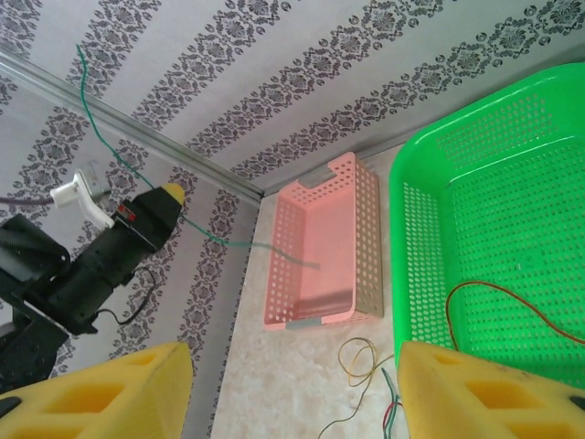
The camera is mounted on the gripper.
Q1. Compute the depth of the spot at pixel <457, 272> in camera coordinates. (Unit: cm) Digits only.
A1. 49.0

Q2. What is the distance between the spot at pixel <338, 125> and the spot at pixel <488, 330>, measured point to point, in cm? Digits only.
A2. 45.7

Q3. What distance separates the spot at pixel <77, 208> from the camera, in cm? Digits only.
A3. 72.9

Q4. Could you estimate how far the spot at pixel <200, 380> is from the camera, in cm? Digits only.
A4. 83.6

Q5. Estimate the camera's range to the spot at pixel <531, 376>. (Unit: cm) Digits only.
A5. 7.1

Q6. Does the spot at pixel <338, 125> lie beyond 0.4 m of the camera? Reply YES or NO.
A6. YES.

